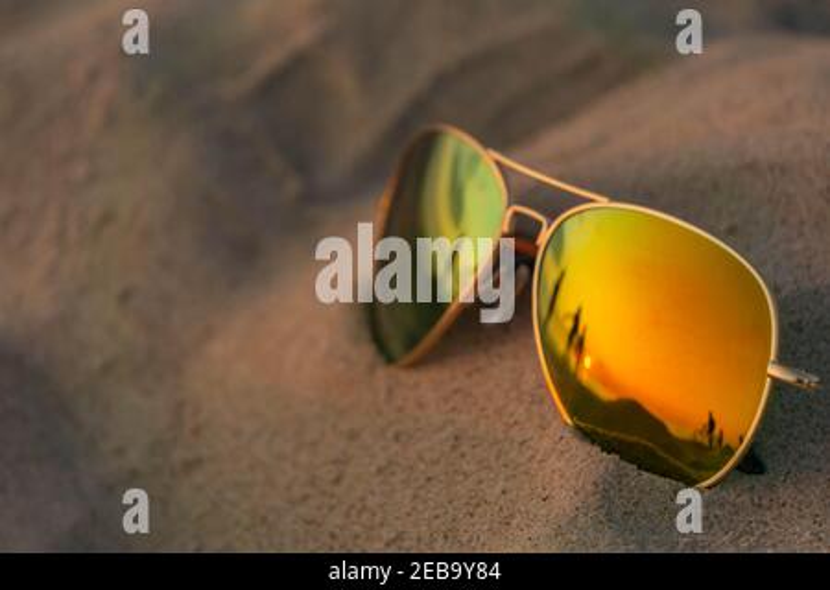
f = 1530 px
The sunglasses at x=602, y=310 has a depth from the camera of 0.382 m.
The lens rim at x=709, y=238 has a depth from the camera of 0.365 m.
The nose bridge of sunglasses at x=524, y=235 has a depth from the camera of 0.436 m.
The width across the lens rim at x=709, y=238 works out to 0.055 m.
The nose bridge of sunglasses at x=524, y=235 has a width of 0.015 m.
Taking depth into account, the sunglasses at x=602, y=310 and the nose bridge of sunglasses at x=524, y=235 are 0.061 m apart.
